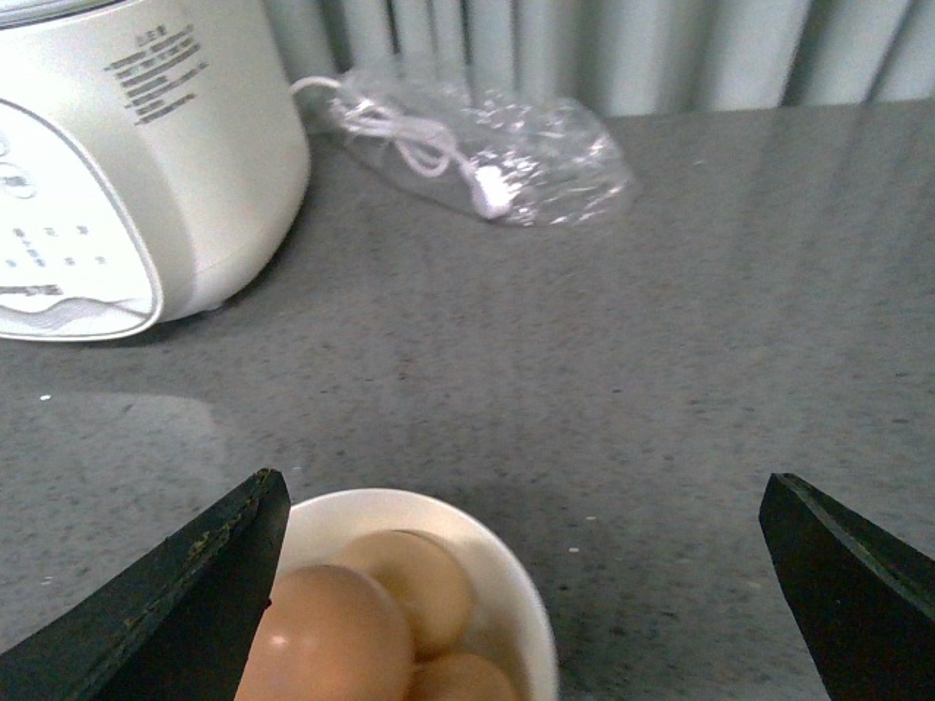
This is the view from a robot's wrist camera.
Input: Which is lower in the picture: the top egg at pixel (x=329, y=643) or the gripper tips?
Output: the top egg at pixel (x=329, y=643)
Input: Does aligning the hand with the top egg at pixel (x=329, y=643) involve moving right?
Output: no
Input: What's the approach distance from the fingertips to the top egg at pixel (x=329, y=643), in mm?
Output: 8 mm
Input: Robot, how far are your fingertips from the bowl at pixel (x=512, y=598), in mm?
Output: 94 mm
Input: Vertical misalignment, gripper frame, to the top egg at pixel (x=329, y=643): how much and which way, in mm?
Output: 56 mm down
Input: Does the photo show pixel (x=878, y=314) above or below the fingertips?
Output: above
